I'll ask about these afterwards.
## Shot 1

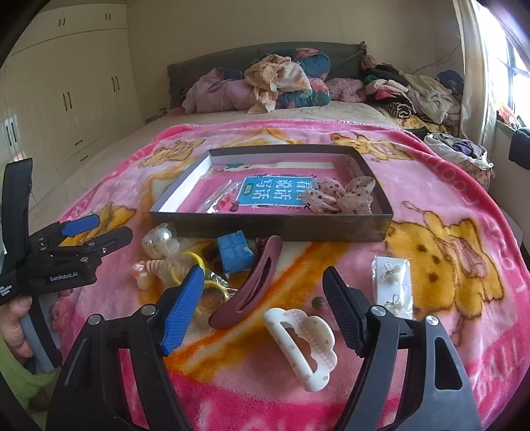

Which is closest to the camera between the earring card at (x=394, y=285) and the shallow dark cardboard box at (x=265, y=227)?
Going with the earring card.
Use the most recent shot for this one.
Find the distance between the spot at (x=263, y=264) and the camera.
17.9 cm, roughly.
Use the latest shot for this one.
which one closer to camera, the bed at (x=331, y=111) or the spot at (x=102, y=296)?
The spot at (x=102, y=296) is closer.
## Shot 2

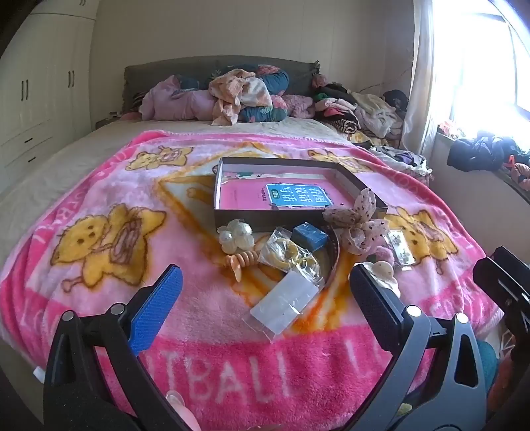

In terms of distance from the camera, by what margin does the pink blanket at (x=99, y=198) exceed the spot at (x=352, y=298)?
By about 11.2 cm.
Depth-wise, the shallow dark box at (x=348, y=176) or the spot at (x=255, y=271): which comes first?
Closer: the spot at (x=255, y=271)
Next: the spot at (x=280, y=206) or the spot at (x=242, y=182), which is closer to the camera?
The spot at (x=280, y=206) sits closer.
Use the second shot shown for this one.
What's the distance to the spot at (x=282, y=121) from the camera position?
Maybe 134.5 cm.
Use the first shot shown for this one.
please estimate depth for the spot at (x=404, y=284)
About 14.6 cm from the camera.
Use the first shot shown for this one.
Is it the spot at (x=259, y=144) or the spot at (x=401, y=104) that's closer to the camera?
That would be the spot at (x=259, y=144).
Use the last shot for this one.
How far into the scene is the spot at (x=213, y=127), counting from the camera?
About 104.6 cm.
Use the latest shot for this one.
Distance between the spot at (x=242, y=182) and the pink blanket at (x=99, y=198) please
About 32.5 cm.
